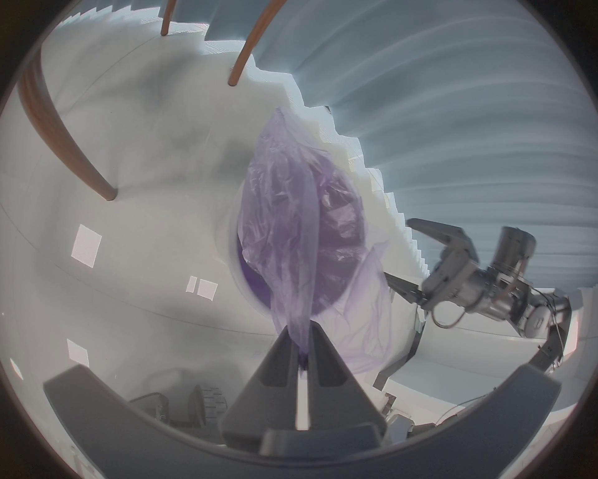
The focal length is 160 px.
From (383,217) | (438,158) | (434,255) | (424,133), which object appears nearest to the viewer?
(424,133)

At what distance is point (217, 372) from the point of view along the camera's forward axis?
33.3cm

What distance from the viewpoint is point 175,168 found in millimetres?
284

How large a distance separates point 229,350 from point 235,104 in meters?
0.670

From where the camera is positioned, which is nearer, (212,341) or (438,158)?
(212,341)

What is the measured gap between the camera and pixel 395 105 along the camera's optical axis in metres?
0.343

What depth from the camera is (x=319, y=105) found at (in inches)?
18.52

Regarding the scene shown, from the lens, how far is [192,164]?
1.006 feet

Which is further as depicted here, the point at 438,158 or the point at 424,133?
the point at 438,158

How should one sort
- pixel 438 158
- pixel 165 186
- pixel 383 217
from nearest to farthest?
pixel 165 186, pixel 438 158, pixel 383 217

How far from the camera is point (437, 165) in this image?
1.686ft

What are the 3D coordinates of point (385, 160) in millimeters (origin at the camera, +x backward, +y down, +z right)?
(-569, -324, 353)

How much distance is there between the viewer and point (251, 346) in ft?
1.311

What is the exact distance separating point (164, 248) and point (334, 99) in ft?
2.199

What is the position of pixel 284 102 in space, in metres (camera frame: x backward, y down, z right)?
(-0.448, -0.470, -0.049)

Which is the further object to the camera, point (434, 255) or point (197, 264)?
point (434, 255)

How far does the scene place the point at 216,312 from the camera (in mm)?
348

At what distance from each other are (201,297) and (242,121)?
1.526 feet

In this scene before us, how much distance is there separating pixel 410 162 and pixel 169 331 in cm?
101.8

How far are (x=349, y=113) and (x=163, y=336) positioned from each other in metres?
0.833

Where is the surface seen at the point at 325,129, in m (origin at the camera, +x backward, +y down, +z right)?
(-0.561, -0.437, 0.107)

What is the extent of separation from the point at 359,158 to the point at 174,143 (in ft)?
2.356

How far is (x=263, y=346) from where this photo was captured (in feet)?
1.388
